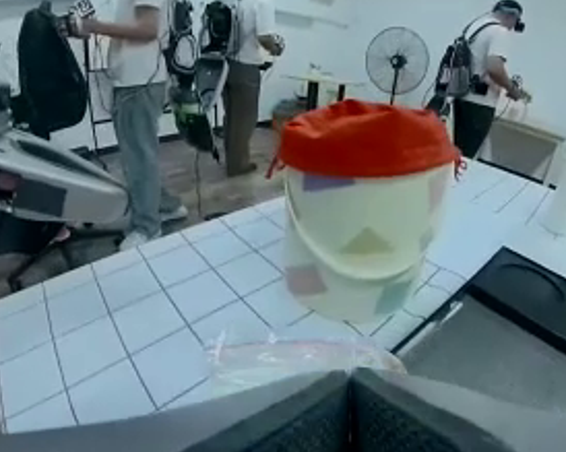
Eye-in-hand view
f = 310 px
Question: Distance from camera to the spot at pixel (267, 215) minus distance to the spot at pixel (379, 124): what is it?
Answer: 313 mm

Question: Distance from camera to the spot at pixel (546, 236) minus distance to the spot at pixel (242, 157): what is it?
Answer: -2135 mm

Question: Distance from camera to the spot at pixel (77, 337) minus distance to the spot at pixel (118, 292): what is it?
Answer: -62 mm

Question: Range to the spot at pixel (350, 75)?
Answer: 4216 mm

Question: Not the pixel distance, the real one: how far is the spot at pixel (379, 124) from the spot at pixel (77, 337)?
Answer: 361 mm

